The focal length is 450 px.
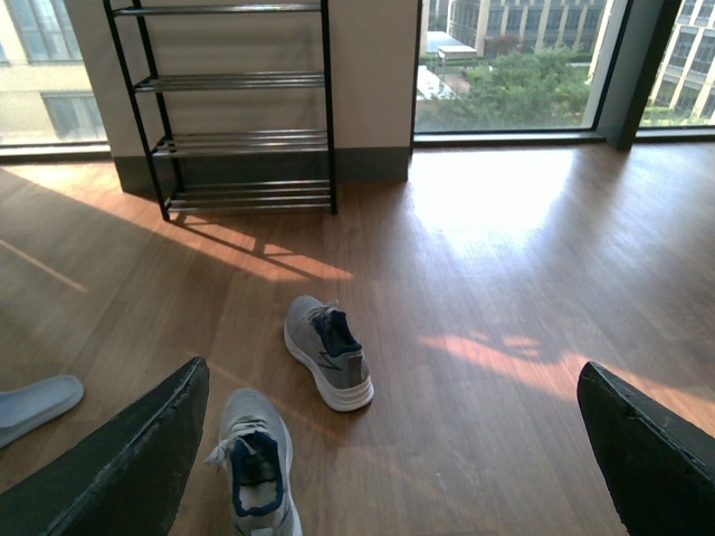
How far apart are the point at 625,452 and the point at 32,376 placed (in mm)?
931

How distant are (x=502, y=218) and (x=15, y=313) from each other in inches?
47.52

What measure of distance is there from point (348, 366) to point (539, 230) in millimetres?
790

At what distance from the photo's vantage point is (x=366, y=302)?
942 mm

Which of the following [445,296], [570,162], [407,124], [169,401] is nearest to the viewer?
[169,401]

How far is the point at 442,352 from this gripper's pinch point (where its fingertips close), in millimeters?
746

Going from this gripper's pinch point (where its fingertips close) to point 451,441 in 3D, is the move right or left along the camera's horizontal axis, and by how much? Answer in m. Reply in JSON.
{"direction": "right", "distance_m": 0.135}

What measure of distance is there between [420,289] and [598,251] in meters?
0.499

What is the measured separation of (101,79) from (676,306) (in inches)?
60.25

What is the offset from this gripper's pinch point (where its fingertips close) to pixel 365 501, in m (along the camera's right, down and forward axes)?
(0.003, 0.287, 0.498)

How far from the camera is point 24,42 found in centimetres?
144.7

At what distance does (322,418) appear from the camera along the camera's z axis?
70.8 cm

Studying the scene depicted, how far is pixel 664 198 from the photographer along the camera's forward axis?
4.626ft

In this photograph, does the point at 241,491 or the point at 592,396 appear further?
the point at 241,491

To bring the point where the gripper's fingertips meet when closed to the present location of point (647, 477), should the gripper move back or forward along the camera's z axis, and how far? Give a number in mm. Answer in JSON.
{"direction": "back", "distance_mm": 22}

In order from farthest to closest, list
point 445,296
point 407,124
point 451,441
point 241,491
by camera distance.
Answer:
point 407,124 > point 445,296 > point 451,441 > point 241,491

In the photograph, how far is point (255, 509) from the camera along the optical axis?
19.90 inches

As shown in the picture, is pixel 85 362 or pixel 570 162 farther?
pixel 570 162

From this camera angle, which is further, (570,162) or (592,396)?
(570,162)

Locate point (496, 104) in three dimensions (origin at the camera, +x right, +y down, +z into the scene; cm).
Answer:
(53.9, -65.7, 171.9)

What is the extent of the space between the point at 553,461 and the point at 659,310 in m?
0.482

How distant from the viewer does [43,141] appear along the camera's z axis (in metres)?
1.617

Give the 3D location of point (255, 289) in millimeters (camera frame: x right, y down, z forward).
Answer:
(-225, 36, 980)

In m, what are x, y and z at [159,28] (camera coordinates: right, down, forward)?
(-0.507, -0.626, 1.125)

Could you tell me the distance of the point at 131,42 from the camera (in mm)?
1138

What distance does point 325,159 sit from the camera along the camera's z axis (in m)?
1.383

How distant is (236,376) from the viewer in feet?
2.526
